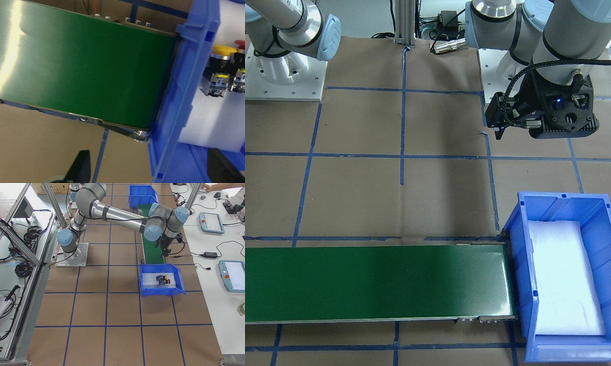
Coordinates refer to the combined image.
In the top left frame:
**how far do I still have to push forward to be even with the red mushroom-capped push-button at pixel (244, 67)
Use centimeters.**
about 14.3 centimeters

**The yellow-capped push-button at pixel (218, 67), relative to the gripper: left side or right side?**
right

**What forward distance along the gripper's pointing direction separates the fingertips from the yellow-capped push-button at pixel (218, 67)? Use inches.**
about 5.7 inches

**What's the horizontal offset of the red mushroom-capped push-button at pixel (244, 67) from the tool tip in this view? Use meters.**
right by 0.160 meters

